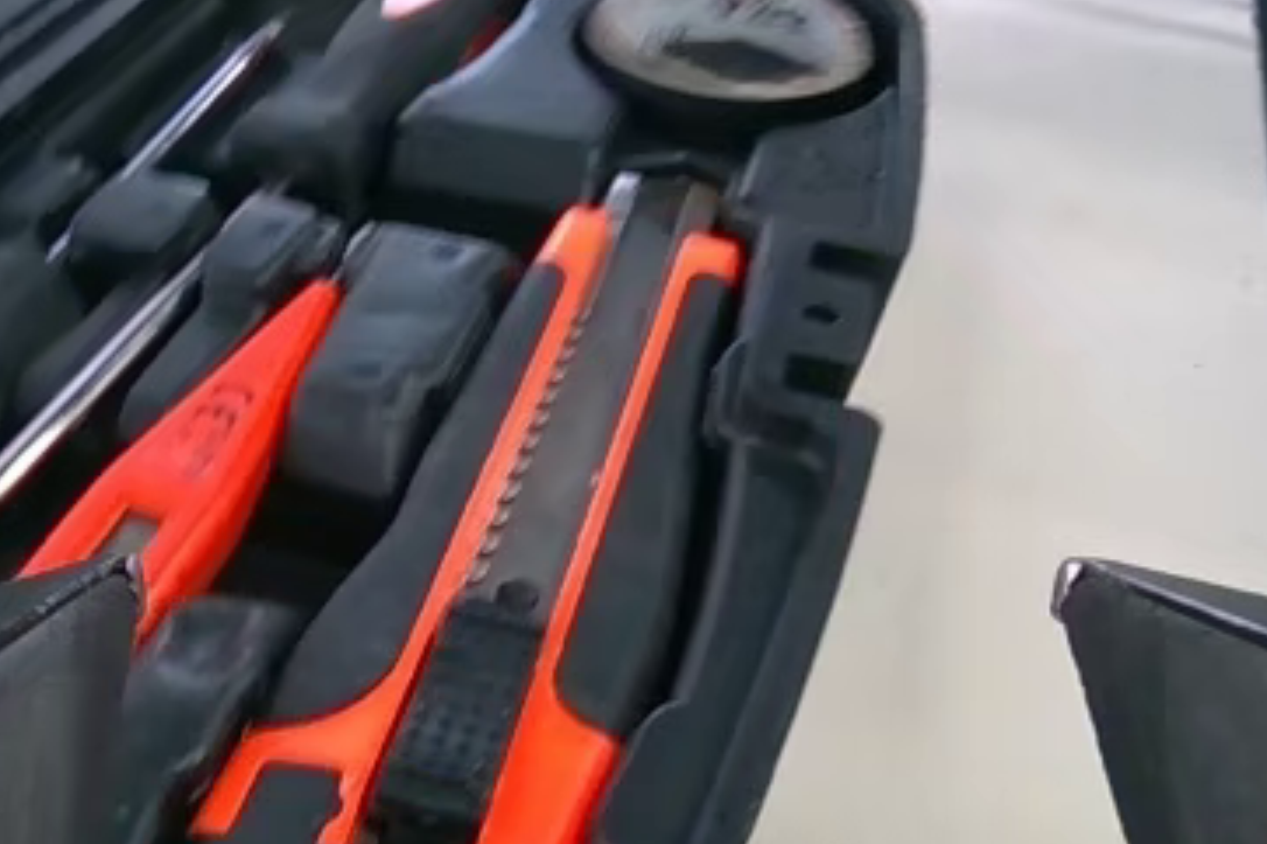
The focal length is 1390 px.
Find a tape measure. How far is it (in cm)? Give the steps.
Position in the image: (715, 40)
Endpoints: (582, 40), (873, 40)
Span in pixels = 873 - 582 = 291 px
Real span ≈ 5.2 cm
Distance = focal length × real span / span in pixels = 1390 × 5.2 / 291 = 24.8 cm
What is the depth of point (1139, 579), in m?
0.096
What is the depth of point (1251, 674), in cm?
7.9
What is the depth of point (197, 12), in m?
0.263
